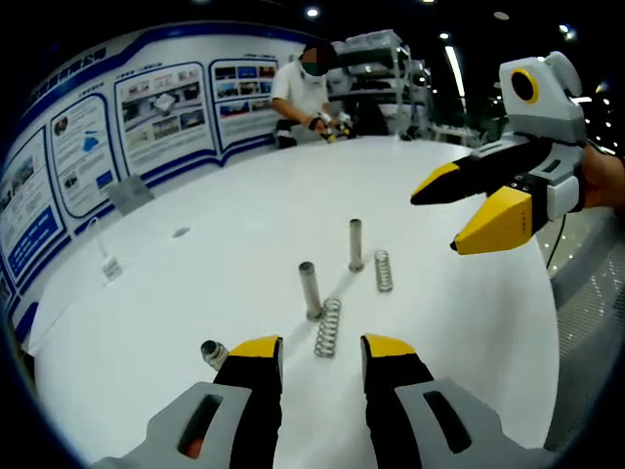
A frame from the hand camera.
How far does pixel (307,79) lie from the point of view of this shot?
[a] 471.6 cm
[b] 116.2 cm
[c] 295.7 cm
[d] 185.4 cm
[b] 116.2 cm
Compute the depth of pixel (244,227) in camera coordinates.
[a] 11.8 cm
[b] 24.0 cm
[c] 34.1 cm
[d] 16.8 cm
[c] 34.1 cm
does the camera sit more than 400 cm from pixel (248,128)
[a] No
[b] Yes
[a] No
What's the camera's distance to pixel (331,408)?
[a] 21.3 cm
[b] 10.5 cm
[b] 10.5 cm
